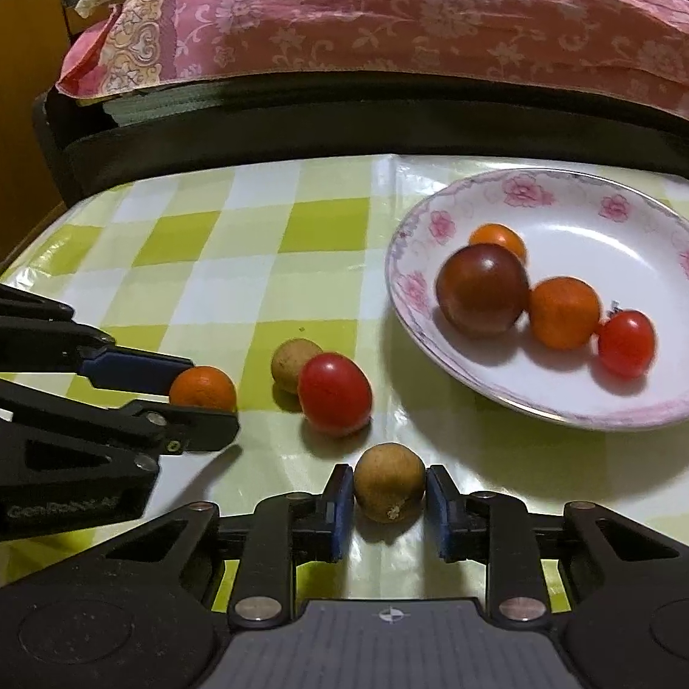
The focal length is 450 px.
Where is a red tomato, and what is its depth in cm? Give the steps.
Position in the image: (332, 384)
Endpoints: (321, 353), (348, 435)
Size in the image = sqrt((348 - 321)**2 + (435 - 353)**2) = 86 px
Actual size ~ 3.4 cm
Depth = focal length * actual size / size in the image = 450 * 3.4 / 86 = 17.8 cm
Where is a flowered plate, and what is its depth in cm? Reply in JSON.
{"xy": [595, 230], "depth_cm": 24.5}
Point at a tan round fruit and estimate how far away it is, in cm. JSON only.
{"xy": [389, 471], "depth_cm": 13.3}
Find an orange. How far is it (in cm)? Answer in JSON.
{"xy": [565, 307], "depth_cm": 18.2}
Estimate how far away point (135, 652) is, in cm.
4.1
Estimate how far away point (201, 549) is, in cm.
7.4
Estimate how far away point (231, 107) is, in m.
0.311
